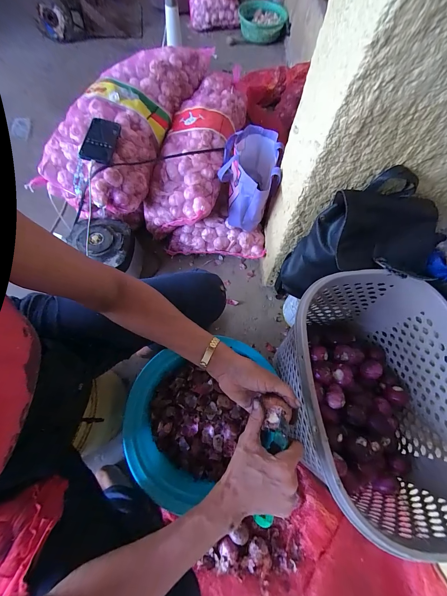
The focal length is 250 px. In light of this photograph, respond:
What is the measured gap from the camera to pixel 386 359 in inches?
25.97

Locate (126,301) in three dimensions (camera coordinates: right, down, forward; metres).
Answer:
(-0.144, 0.005, 0.370)

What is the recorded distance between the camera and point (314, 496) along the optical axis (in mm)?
661

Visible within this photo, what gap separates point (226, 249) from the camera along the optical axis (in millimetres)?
925

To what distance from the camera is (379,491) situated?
0.515 meters

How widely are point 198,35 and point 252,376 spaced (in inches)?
94.05

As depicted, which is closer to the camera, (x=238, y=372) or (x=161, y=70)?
(x=238, y=372)

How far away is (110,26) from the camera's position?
159.3 cm

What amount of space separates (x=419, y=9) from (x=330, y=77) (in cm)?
14.1

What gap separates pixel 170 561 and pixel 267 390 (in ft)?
0.708

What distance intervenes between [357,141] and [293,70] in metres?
1.040

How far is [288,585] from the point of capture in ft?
1.928

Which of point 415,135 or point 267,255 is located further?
point 267,255

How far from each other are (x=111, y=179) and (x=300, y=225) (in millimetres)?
524

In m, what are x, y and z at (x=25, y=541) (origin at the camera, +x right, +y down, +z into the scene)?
(-0.237, 0.291, 0.299)

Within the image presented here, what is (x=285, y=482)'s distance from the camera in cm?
31.4

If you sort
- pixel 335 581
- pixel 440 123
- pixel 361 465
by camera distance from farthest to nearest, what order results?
1. pixel 335 581
2. pixel 361 465
3. pixel 440 123

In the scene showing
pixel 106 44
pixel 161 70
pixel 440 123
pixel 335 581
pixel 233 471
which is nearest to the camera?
pixel 233 471

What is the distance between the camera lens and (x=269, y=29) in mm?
1637

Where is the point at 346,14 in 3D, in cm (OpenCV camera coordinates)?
(18.0, -41.6, 36.6)

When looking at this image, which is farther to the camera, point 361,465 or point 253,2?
point 253,2

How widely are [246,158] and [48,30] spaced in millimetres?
1658

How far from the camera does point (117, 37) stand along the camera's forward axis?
5.248 ft
